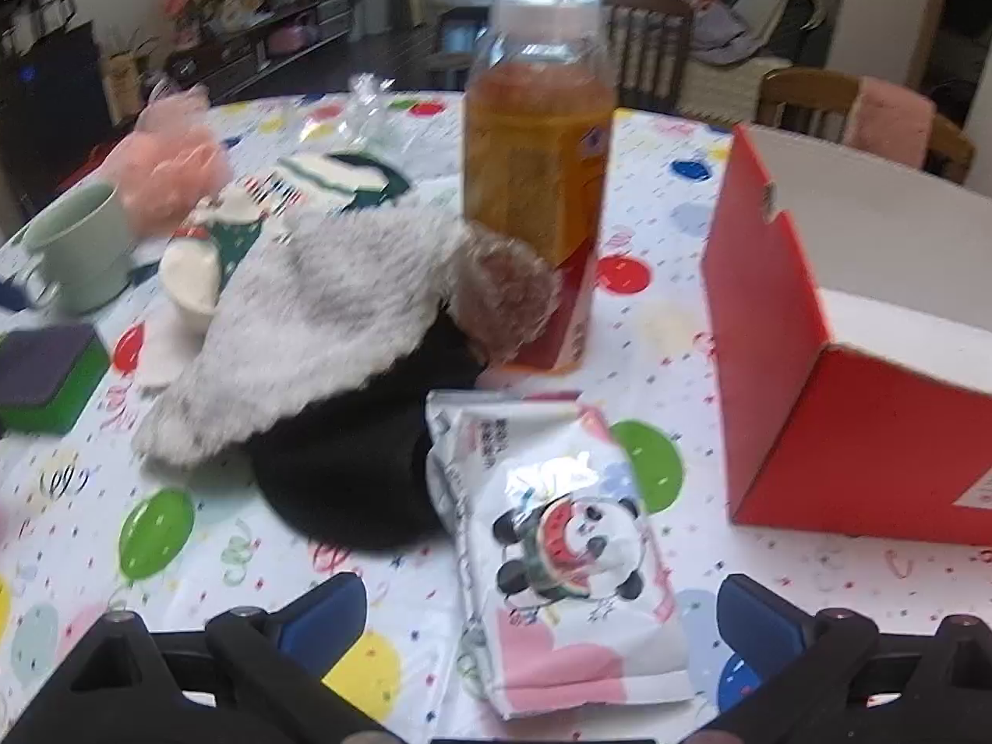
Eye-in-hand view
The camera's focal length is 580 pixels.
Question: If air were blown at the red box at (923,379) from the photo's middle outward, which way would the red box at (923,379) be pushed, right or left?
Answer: Right

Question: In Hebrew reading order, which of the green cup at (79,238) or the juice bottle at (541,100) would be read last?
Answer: The green cup

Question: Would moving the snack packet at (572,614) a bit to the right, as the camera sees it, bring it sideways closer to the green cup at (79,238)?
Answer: No

